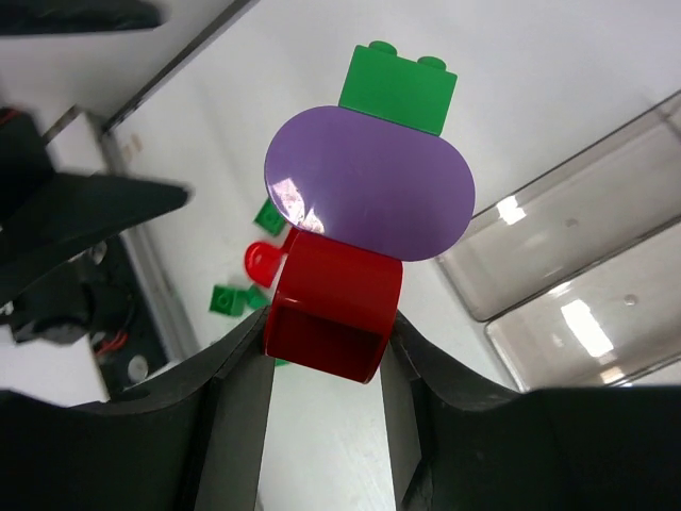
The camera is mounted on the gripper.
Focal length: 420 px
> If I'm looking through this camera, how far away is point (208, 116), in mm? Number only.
528
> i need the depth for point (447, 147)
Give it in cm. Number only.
12.4
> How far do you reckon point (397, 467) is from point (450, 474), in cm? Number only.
4.1
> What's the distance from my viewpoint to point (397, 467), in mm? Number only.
94
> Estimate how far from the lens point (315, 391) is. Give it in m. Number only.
0.435
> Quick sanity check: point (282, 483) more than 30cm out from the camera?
Yes.
